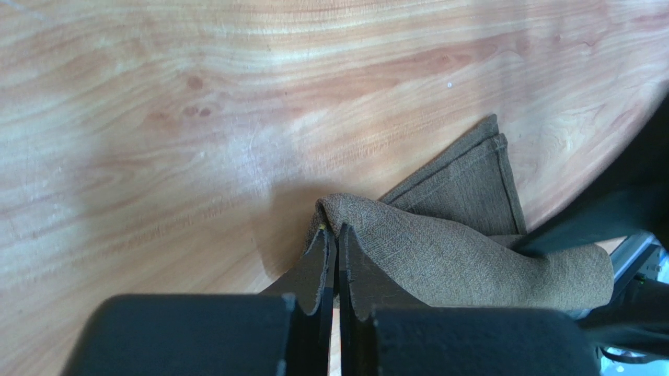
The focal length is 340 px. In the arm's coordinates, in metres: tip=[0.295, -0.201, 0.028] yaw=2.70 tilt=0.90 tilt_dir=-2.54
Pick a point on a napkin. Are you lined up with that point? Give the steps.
Napkin: pixel (456, 251)
Going straight down, the gripper lands at: (314, 224)
Gap right in the image ≈ 0.066 m
Gap up in the image ≈ -0.015 m
Image right, in the arm's axes = (cos(yaw), sin(yaw)) = (cos(2.70), sin(2.70)) = (-0.904, 0.427)
Image up, in the arm's axes = (-sin(yaw), cos(yaw)) = (-0.427, -0.904)
Move = gap right * image right + gap up * image up = 0.066 * (-0.904, 0.427) + (-0.015) * (-0.427, -0.904) = (-0.053, 0.042) m
New position = tip + move = (0.295, -0.201) + (-0.053, 0.042) = (0.242, -0.159) m
Distance to move = sqrt((-0.053)^2 + 0.042^2) = 0.068 m
Lined up (within 0.02 m)? 0.068 >= 0.02, so no
